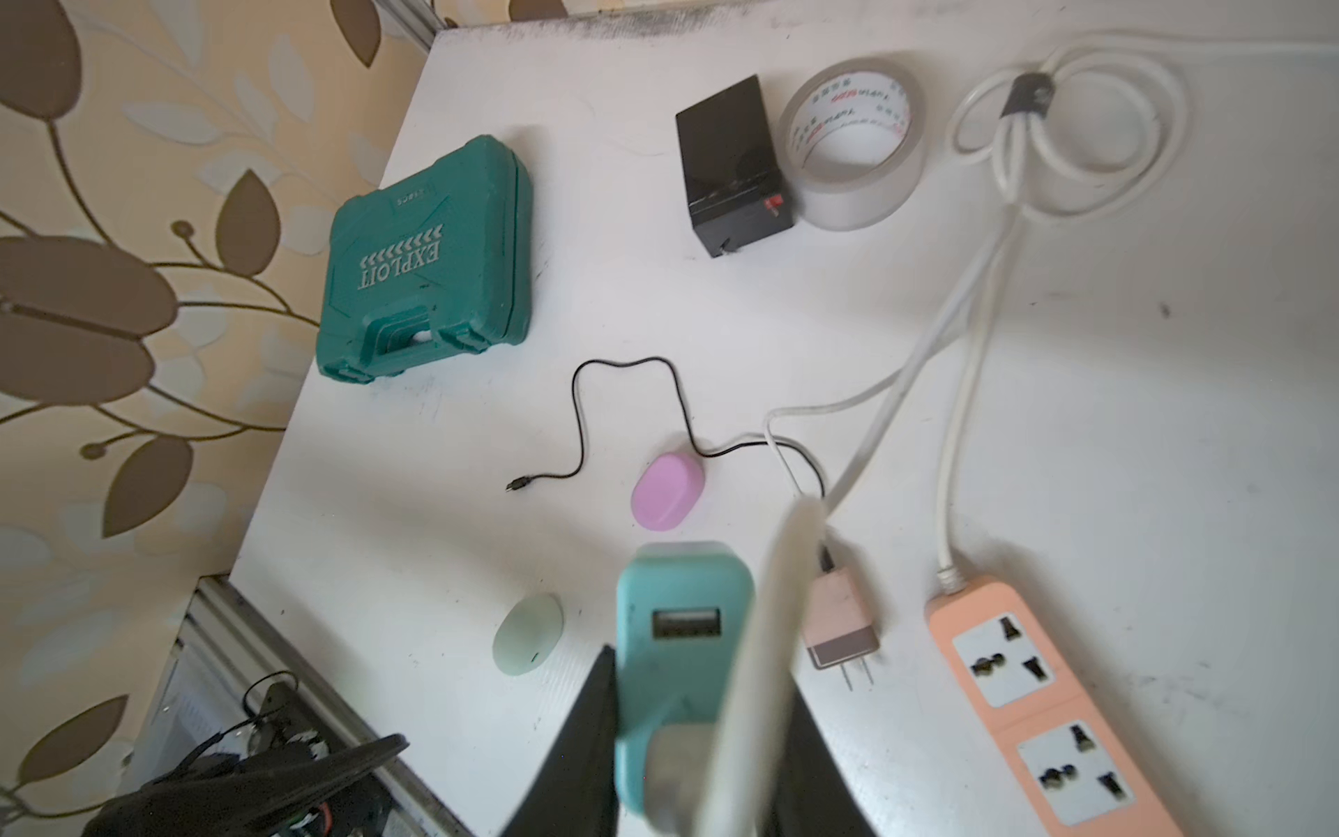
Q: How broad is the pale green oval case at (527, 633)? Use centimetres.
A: Looks like 4.9 cm.
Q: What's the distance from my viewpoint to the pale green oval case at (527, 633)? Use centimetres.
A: 38.1 cm or so.
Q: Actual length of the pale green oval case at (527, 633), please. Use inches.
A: My estimate is 2.9 in.
